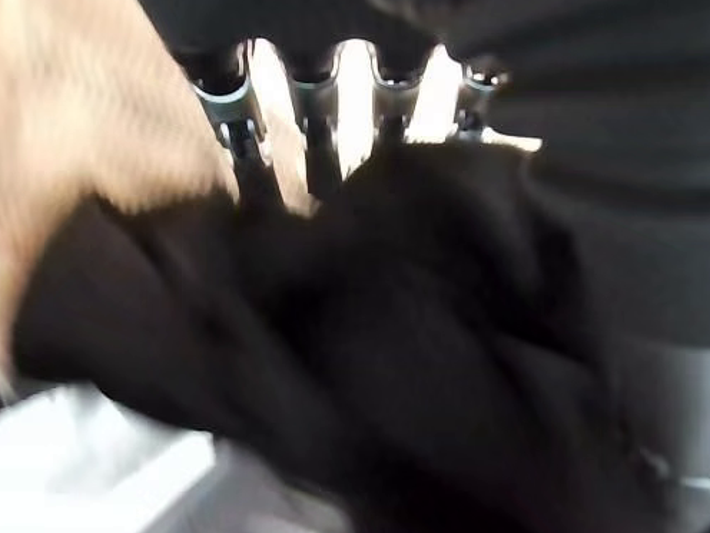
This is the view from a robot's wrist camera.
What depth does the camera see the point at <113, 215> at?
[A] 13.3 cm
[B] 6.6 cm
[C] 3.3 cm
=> [A] 13.3 cm
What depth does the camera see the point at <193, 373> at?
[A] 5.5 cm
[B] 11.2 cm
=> [B] 11.2 cm
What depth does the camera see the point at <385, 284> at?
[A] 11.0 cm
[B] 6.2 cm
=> [A] 11.0 cm
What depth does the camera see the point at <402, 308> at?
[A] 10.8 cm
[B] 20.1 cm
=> [A] 10.8 cm
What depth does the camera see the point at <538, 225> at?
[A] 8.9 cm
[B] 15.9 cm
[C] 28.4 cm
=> [A] 8.9 cm
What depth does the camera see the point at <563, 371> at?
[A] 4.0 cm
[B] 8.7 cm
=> [B] 8.7 cm
